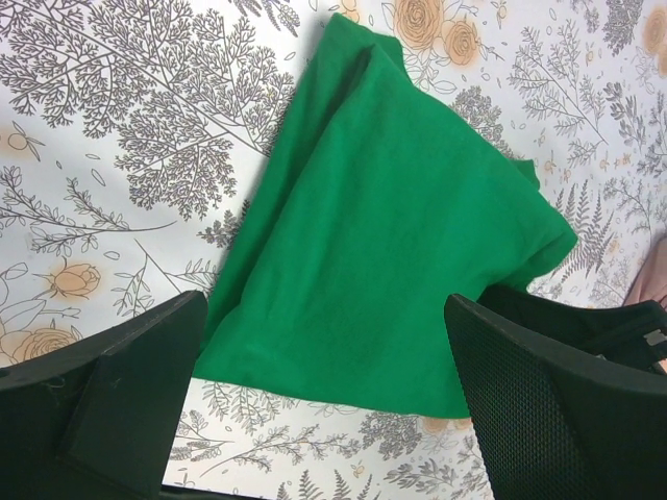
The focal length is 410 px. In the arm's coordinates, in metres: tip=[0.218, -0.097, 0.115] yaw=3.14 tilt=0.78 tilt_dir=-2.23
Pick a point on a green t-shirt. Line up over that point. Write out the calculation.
Green t-shirt: pixel (386, 240)
Where the gripper would land: (234, 244)
Gap right in the picture: about 0.095 m
Gap up in the picture: about -0.006 m
Picture right, in the arm's axes = (cos(yaw), sin(yaw)) = (cos(3.14), sin(3.14)) = (-1.000, 0.002)
Picture up, in the arm's axes = (-sin(yaw), cos(yaw)) = (-0.002, -1.000)
Move = gap right * picture right + gap up * picture up = 0.095 * (-1.000, 0.002) + (-0.006) * (-0.002, -1.000) = (-0.095, 0.006) m
Target = tip + move = (0.218, -0.097) + (-0.095, 0.006) = (0.123, -0.091) m
Distance to move = sqrt((-0.095)^2 + 0.006^2) = 0.095 m
Lined up before moving (within 0.02 m)? 0.095 >= 0.02, so no
